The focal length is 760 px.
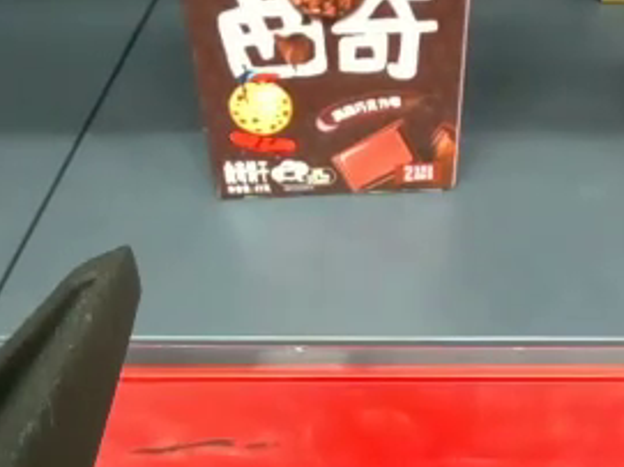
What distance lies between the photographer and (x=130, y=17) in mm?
425

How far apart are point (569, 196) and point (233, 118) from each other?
127 millimetres

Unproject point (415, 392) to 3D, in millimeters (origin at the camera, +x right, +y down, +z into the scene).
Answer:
(32, 48, 223)

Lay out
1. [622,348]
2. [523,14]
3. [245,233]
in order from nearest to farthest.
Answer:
[622,348] < [245,233] < [523,14]

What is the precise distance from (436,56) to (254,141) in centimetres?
7.1

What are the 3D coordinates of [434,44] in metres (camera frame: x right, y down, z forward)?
(0.041, -0.062, 0.252)

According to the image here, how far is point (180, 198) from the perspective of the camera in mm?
297

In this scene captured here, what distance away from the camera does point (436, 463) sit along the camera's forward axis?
23.0 cm

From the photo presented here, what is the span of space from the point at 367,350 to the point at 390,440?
0.099 feet

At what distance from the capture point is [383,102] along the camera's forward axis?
0.872 feet

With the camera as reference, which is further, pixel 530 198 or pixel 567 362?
pixel 530 198

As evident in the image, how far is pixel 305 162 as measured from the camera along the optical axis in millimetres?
282

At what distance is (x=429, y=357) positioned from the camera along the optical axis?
22.5 cm

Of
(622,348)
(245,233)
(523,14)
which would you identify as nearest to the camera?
(622,348)

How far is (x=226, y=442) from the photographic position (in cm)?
23.6

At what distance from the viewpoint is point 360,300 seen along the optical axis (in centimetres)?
24.4

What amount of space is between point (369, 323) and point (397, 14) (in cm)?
9.9

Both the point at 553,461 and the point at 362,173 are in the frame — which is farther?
the point at 362,173

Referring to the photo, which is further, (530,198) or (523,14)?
(523,14)

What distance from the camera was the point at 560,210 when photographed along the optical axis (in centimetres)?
27.2

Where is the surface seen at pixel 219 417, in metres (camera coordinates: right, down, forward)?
(-0.028, 0.057, 0.234)

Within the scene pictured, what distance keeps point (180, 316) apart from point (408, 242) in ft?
0.269
